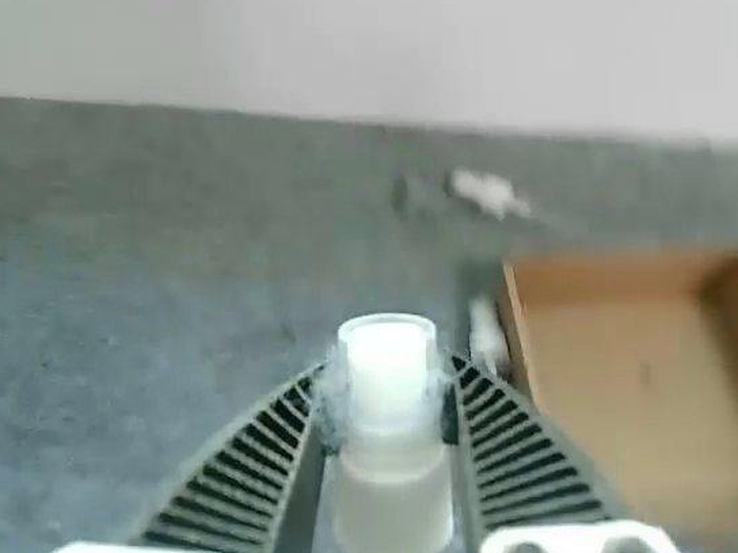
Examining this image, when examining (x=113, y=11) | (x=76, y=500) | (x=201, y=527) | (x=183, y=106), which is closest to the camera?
(x=201, y=527)

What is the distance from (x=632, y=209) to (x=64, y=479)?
410 millimetres

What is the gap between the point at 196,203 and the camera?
1.467 ft

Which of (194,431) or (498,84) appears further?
(498,84)

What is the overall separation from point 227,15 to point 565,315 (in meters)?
0.305

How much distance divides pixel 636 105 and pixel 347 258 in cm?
24.7

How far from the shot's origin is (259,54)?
45.0 cm

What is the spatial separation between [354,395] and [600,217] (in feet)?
1.219

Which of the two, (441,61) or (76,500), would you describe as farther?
(441,61)

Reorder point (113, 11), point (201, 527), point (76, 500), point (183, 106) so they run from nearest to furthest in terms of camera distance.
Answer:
point (201, 527) < point (76, 500) < point (113, 11) < point (183, 106)

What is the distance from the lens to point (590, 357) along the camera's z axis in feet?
1.248

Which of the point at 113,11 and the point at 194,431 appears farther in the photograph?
the point at 113,11

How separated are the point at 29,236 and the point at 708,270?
455 millimetres

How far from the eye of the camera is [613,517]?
0.269 ft

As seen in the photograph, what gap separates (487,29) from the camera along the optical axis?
420 mm

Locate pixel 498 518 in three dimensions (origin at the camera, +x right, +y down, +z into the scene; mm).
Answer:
(18, 34, 86)

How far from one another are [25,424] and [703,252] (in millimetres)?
419

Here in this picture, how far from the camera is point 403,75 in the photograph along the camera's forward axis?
0.455 meters

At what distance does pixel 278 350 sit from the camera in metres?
0.382

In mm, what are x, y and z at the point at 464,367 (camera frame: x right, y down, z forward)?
(19, 19, 124)

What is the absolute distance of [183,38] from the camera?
44.4 cm

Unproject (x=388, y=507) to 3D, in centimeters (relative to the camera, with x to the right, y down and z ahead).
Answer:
(0.4, 4.5, 12.0)

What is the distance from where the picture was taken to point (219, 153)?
47.5 centimetres
